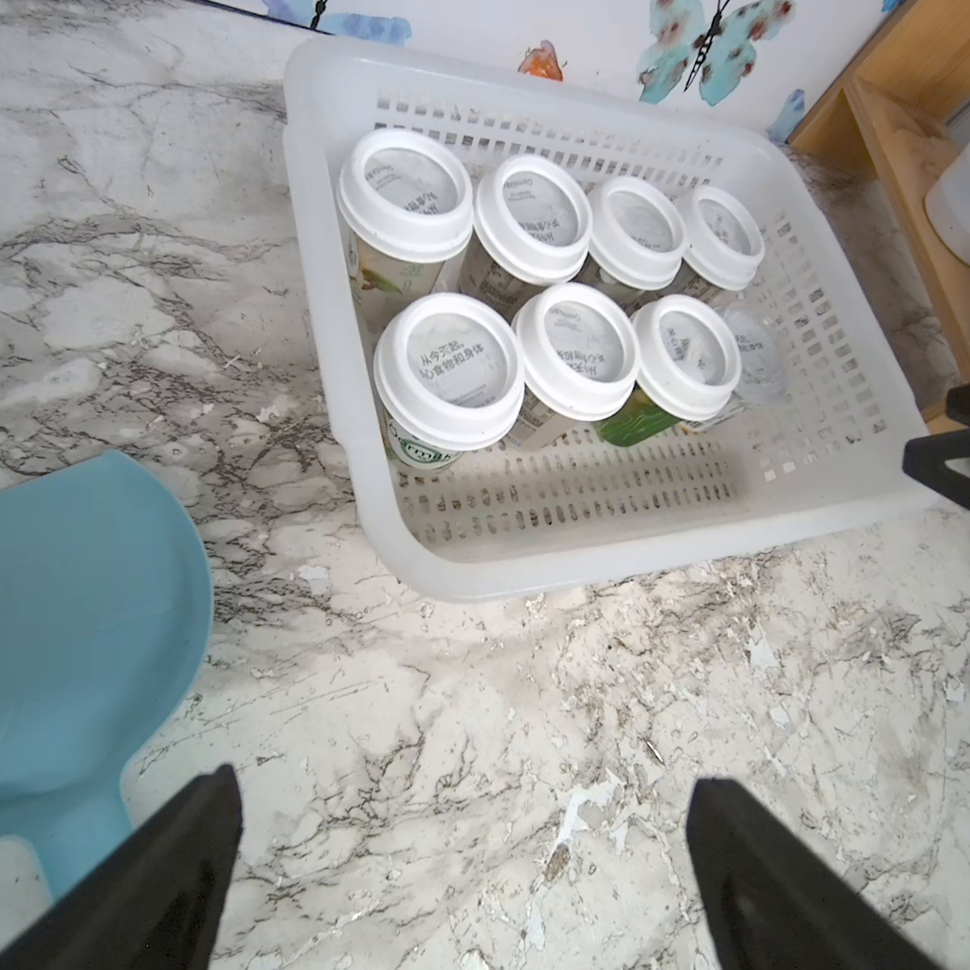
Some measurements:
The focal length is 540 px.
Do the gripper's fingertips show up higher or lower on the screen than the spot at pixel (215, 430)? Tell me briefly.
In the photo, the gripper's fingertips appear lower than the spot at pixel (215, 430).

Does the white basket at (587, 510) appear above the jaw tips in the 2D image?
Yes.

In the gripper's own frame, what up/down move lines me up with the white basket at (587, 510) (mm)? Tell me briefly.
Move the gripper 78 mm down.

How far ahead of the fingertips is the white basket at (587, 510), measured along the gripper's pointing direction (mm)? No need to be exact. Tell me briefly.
Roughly 244 mm.

